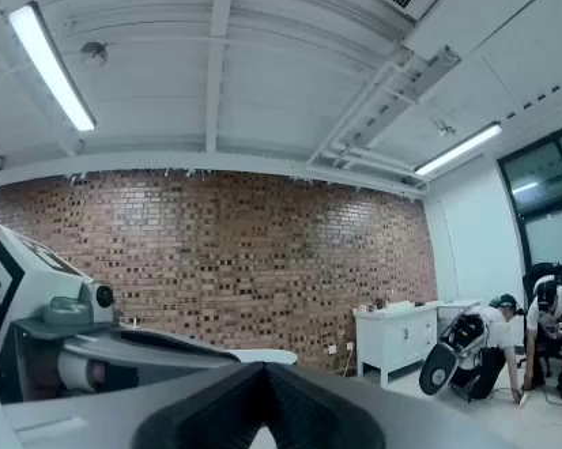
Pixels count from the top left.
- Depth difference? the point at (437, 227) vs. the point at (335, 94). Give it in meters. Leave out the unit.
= 1.08
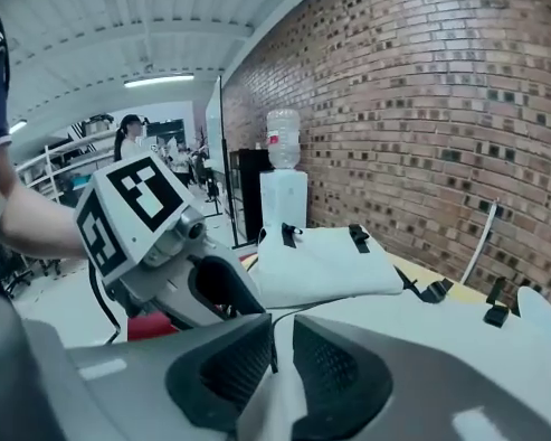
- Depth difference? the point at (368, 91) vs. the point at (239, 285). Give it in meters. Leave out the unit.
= 0.59
